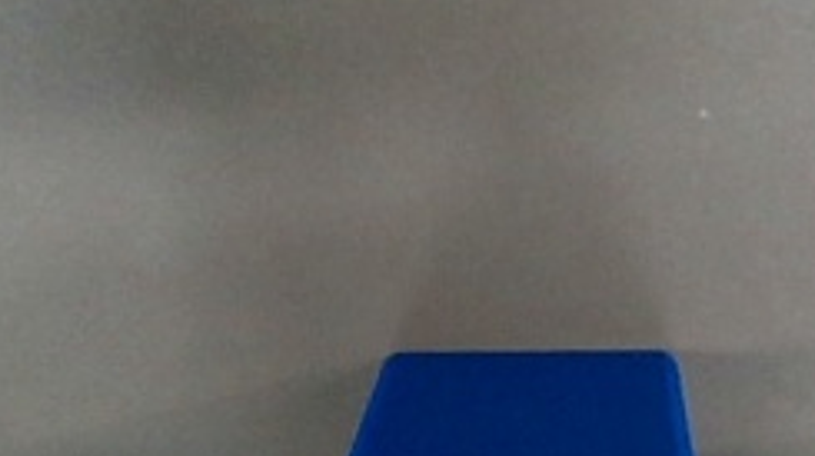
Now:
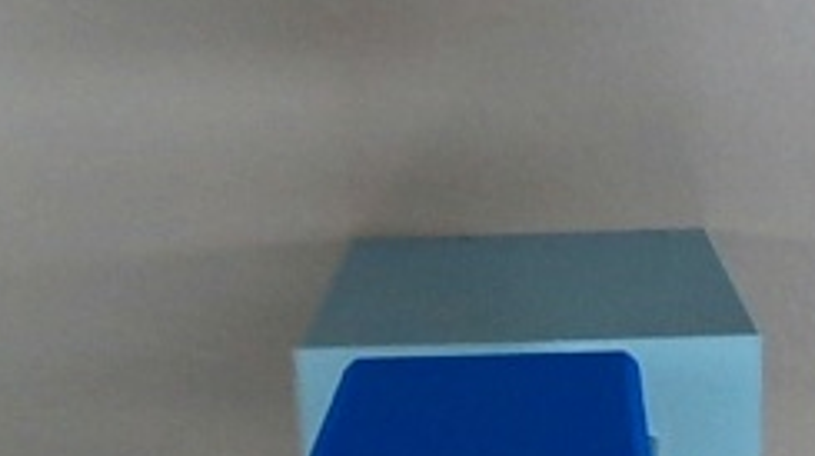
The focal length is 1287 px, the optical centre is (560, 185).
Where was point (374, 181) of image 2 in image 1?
out of view
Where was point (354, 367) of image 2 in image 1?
moved
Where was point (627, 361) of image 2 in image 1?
moved
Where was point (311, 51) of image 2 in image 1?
out of view
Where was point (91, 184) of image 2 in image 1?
out of view
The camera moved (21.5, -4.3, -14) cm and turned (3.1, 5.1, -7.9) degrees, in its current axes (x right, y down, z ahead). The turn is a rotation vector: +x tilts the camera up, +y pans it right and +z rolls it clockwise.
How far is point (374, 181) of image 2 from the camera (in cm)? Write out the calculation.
In image 1: out of view, so can't triangulate
Depth by eye ~ 32.0 cm
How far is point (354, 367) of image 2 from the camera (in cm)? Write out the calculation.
In image 1: it moved, so can't triangulate
Depth by eye ~ 19.5 cm
